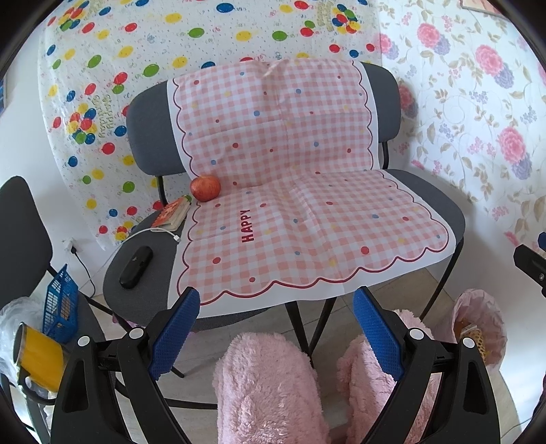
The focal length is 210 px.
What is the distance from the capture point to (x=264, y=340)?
0.298 metres

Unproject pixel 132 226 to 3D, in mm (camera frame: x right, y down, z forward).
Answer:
(-576, -26, 704)

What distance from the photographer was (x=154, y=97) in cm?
41.1

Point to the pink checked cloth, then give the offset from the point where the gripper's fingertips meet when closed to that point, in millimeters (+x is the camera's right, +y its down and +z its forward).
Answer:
(307, 219), offset (63, -62, 279)

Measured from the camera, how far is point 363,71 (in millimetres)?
457

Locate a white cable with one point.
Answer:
[177, 238]

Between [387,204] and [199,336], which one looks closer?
[387,204]

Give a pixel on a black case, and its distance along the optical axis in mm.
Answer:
[136, 262], 339 mm

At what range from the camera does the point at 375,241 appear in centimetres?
34.8

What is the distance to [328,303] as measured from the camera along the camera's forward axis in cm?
40.4

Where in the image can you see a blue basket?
[61,307]

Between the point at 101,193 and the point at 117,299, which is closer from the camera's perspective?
the point at 117,299

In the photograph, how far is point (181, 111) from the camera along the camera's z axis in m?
0.440

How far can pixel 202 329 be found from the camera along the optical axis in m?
0.291

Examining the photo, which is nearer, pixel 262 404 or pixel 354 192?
pixel 262 404

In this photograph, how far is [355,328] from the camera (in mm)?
670

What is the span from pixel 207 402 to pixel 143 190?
32.00 inches

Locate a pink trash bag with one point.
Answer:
[482,325]

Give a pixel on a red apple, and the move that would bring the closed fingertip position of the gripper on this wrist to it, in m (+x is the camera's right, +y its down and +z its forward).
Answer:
(206,187), offset (-0.177, -0.152, 0.380)

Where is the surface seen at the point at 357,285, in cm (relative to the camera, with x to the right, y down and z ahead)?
(13.5, 8.6, 32.0)

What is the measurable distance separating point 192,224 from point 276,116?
334 mm

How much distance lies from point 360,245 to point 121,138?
0.751 meters

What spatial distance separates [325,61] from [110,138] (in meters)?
0.717
